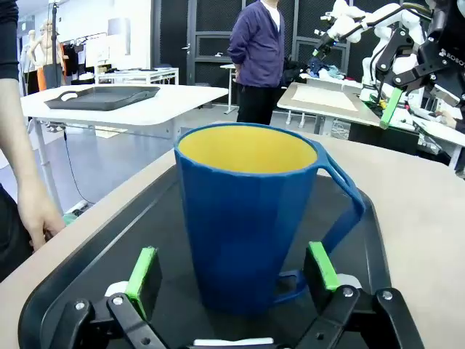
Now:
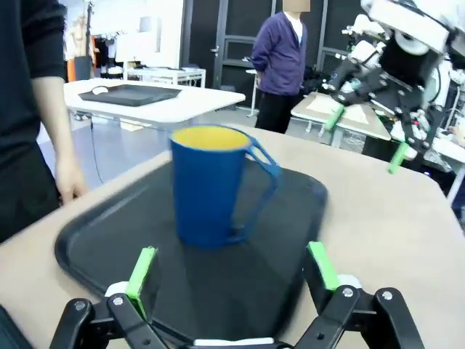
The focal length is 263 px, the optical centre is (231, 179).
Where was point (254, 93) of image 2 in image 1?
[230, 89]
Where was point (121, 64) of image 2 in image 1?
[92, 69]
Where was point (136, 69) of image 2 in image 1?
[108, 73]
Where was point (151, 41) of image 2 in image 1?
[121, 43]
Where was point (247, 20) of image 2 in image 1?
[218, 15]
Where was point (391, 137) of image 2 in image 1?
[383, 123]
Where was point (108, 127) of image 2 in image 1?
[83, 136]
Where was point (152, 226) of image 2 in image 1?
hidden
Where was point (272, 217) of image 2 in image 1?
hidden
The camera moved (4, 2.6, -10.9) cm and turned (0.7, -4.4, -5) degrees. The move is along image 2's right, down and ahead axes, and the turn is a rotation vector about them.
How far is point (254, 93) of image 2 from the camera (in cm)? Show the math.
Match in image 1: (230, 89)
Lens distortion: small
Without the rotation = (230, 89) rotated by (-0.7, 4.4, 5) degrees = (258, 93)
Disparity in x = 258 - 254 = 4 px, too small to triangulate
Depth by eye ≈ 442.0 cm
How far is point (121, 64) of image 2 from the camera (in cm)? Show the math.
Match in image 1: (92, 69)
Lens distortion: too large to triangulate
Depth by eye ≈ 388.8 cm
